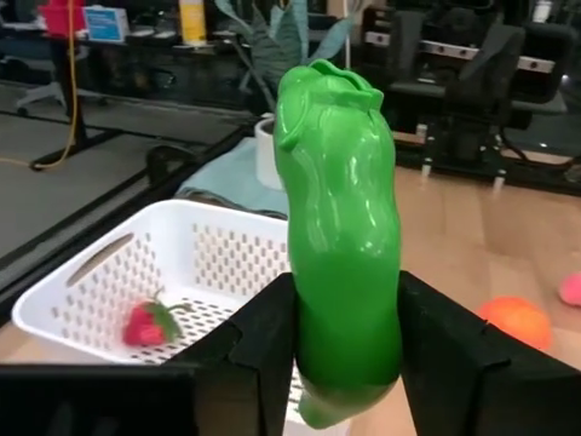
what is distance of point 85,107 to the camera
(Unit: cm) 354
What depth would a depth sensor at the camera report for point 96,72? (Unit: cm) 360
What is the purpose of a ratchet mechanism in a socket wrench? It allows the handle to swing back freely while turning the fastener in only one direction.
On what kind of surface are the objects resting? The objects are resting on a light brown, wood-like tabletop.
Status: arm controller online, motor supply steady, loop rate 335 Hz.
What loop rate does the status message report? The status message reports a loop rate of 335 Hz.
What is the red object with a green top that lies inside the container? A toy strawberry
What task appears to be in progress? Picking up and moving a glossy green object
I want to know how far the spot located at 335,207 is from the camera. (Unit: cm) 8
